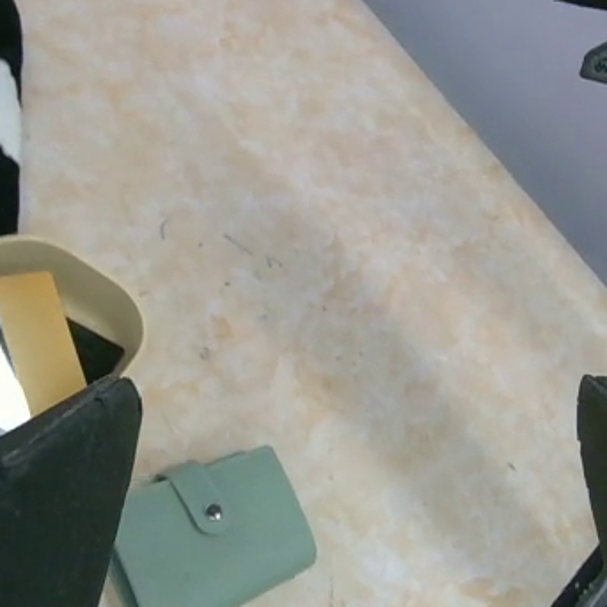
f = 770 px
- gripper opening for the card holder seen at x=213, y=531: 10.7 centimetres
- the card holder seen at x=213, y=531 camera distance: 40.4 centimetres
